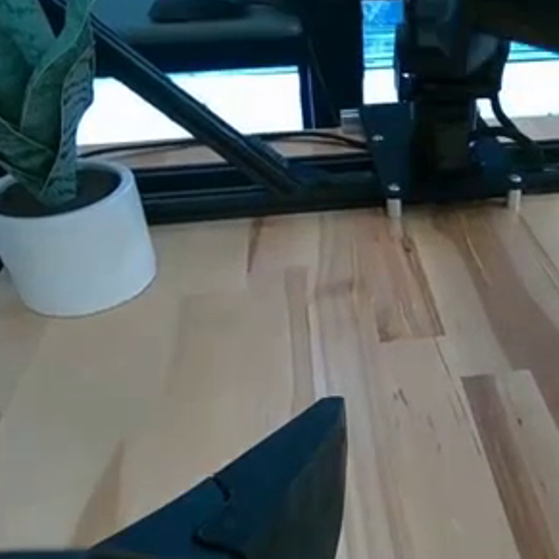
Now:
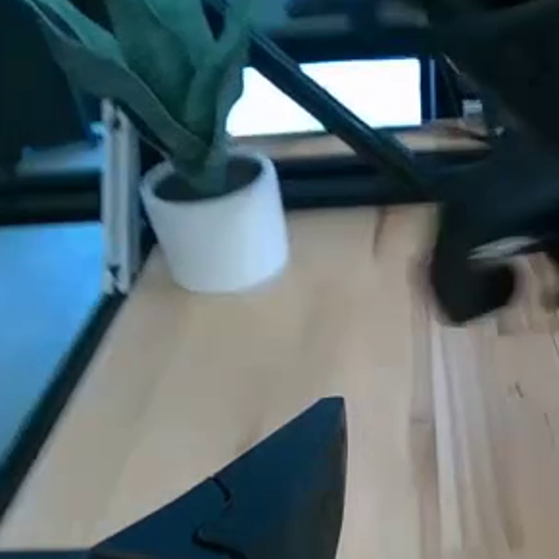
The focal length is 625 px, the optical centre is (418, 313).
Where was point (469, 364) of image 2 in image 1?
[351, 373]
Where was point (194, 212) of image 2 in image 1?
[42, 228]
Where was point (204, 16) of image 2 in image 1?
[41, 9]
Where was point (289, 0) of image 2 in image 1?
[153, 4]
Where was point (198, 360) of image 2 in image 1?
[52, 390]
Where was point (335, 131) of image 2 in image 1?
[201, 138]
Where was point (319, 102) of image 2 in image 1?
[181, 106]
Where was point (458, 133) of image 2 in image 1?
[336, 141]
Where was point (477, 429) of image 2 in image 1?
[361, 441]
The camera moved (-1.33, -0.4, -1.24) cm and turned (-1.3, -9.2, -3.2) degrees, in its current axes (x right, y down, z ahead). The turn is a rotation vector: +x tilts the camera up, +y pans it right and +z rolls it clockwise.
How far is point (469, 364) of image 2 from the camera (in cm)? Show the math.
Same point in image 1: (351, 373)
Lens distortion: small
With the camera's turn undone = (351, 373) rotated by (1.3, 9.2, 3.2) degrees = (449, 357)
Parallax in x = 449 - 469 = -20 px
Pixels from centre = 449 - 418 = 31 px
Depth = (focal length × move right - pixels from centre × move ahead) / parallax = (625 × (-1.33) - 31 × (-1.24)) / (-20) = (-831.25 - (-38.44)) / (-20) = -792.81 / (-20) = 39.6 cm
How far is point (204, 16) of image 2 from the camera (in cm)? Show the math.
Same point in image 1: (41, 9)
Lens distortion: too large to triangulate
Depth by eye ≈ 41.3 cm
